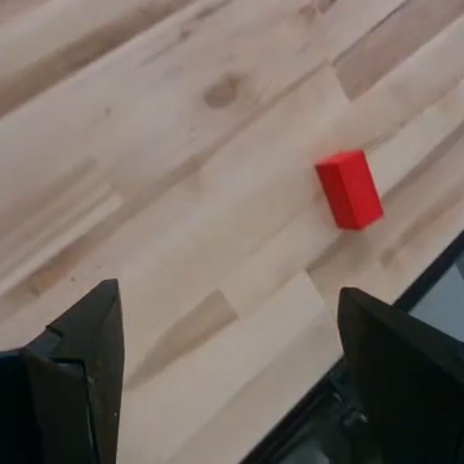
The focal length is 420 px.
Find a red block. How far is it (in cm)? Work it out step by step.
Pixel: (346, 178)
Edges: (338, 155), (364, 227)
Apparent span = sqrt((364 - 338)**2 + (227 - 155)**2) = 77 px
Real span ~ 6.2 cm
Distance from the camera = focal length * real span / apparent span = 420 * 6.2 / 77 = 33.8 cm
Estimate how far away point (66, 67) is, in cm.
26.7
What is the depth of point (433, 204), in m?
0.409
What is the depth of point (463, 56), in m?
0.409
